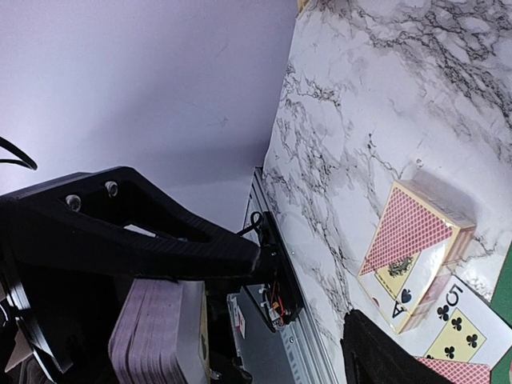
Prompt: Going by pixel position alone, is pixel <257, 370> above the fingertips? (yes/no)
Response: No.

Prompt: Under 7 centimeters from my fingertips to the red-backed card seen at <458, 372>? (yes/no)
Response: No

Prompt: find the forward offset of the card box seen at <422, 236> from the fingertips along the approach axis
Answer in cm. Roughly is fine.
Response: The card box seen at <422, 236>: 6 centimeters.

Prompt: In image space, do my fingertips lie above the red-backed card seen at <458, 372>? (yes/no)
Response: Yes.

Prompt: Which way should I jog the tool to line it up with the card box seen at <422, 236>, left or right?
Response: I'm going with right.

